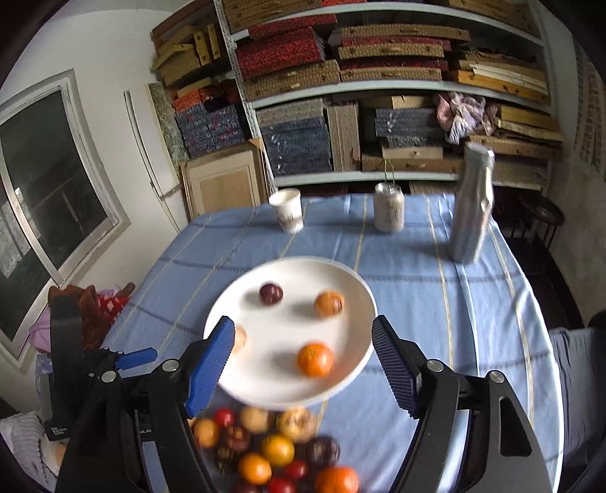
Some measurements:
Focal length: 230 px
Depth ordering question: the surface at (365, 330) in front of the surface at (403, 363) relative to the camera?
No
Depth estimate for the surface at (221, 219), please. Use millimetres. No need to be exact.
About 681 mm
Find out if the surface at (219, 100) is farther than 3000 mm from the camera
No
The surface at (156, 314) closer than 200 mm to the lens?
No
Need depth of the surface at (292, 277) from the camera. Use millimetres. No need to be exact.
About 406 mm
